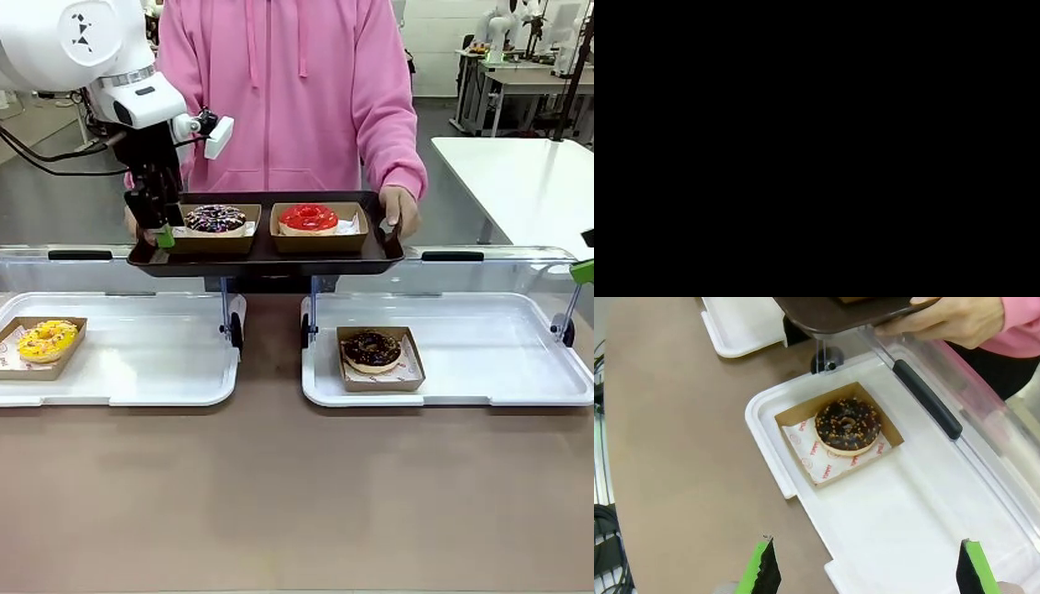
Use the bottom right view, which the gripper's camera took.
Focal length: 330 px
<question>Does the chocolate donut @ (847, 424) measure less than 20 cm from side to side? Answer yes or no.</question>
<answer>yes</answer>
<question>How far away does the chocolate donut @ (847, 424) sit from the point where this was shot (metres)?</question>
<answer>0.476 m</answer>
